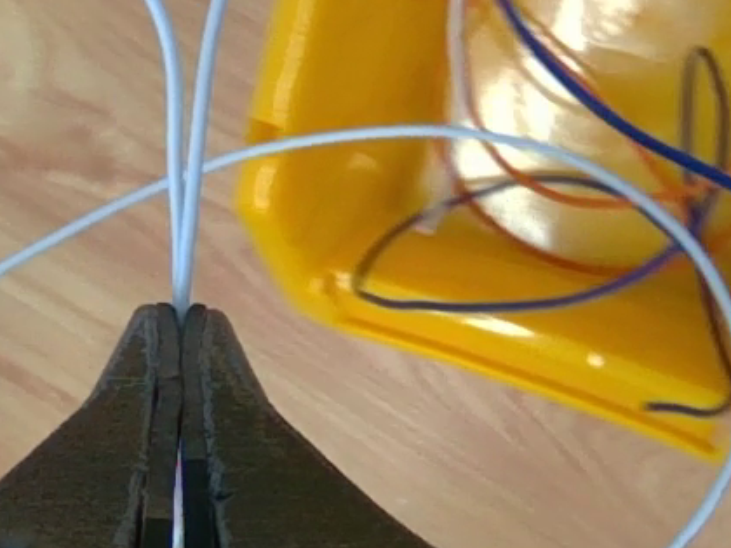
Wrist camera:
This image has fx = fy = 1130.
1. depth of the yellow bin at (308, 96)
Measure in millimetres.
236 millimetres, roughly.
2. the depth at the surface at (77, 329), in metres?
The depth is 0.361 metres.
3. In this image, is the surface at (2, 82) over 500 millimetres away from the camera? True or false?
false
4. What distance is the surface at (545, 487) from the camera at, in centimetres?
Its depth is about 32.0 centimetres.
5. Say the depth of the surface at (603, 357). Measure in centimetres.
Approximately 26.1 centimetres.
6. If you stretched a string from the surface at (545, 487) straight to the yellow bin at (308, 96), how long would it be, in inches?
approx 5.5 inches
